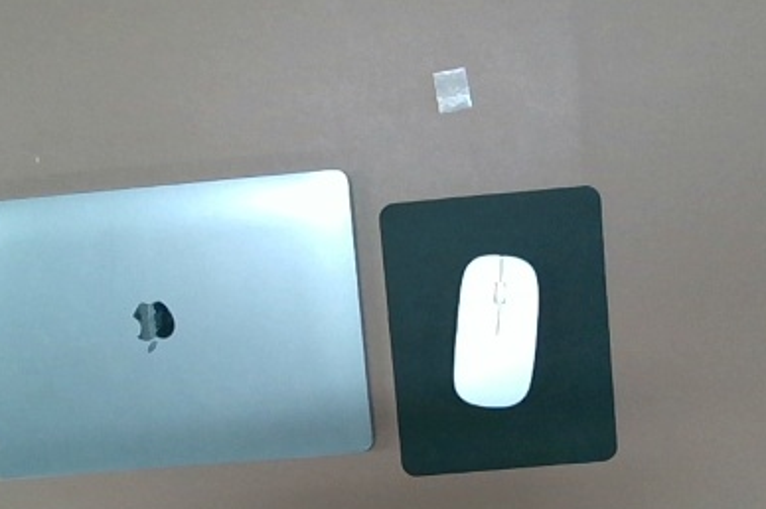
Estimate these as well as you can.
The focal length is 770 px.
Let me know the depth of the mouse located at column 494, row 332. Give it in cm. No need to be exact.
about 55 cm
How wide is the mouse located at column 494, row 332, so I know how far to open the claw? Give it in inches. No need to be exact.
about 2 in
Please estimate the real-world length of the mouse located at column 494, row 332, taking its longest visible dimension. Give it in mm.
about 112 mm
